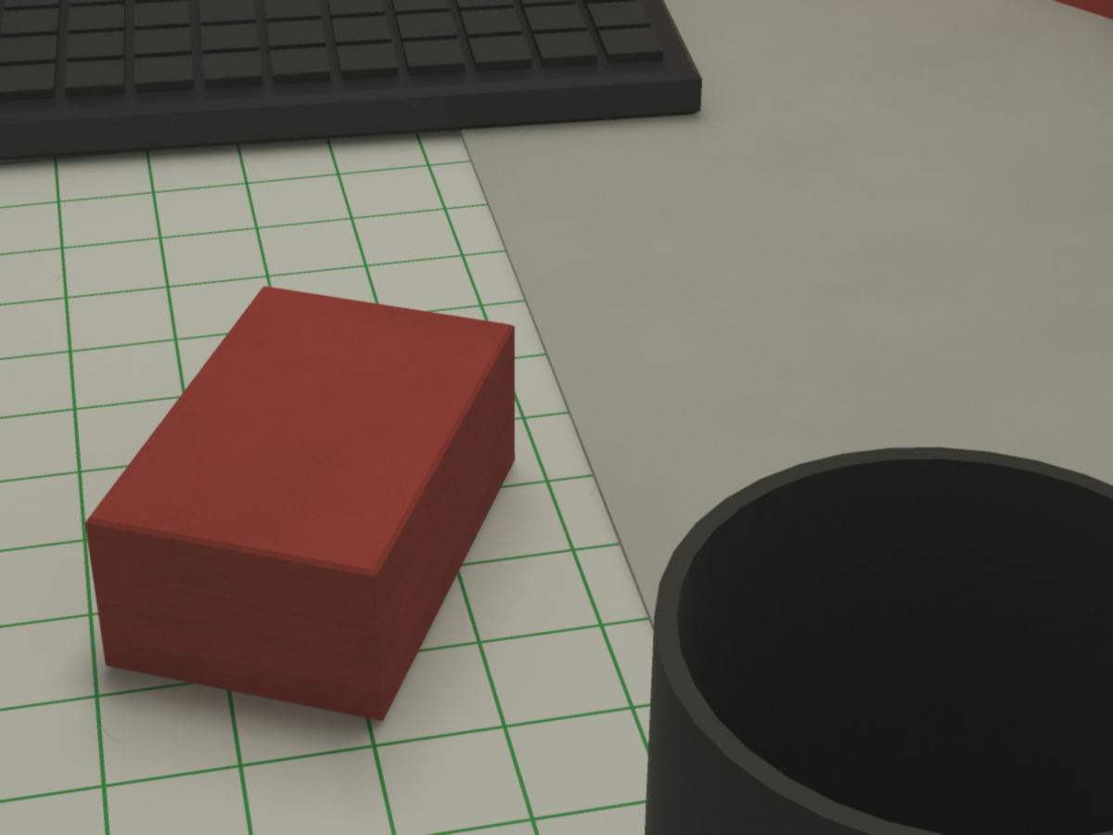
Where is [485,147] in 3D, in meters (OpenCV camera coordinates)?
(-0.020, -0.076, 0.605)

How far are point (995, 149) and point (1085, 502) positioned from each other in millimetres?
308

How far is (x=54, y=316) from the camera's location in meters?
0.534

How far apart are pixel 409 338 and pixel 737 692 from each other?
152 mm

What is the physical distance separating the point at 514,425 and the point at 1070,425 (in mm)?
128

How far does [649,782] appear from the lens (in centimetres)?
30.1

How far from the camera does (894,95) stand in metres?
0.635

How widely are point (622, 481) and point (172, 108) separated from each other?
0.196 m

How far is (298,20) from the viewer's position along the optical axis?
636 millimetres

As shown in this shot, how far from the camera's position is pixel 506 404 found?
0.469 metres

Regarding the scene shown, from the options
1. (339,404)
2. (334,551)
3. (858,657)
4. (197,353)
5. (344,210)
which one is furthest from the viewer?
(344,210)

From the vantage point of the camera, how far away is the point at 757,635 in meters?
0.327

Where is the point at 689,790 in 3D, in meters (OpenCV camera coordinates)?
(0.017, 0.048, 0.279)

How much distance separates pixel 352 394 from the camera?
440mm

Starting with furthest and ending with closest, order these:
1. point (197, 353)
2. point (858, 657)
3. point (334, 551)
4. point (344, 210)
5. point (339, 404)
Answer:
point (344, 210), point (197, 353), point (339, 404), point (334, 551), point (858, 657)

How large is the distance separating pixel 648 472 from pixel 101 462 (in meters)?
0.122

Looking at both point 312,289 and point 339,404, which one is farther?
point 312,289

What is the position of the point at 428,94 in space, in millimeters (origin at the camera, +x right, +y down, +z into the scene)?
(-36, -90, 604)

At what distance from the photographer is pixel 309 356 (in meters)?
0.452

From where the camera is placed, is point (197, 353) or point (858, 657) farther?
point (197, 353)

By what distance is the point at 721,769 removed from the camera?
0.269m

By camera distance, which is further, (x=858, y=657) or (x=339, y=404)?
(x=339, y=404)

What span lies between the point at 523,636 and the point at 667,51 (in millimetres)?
245
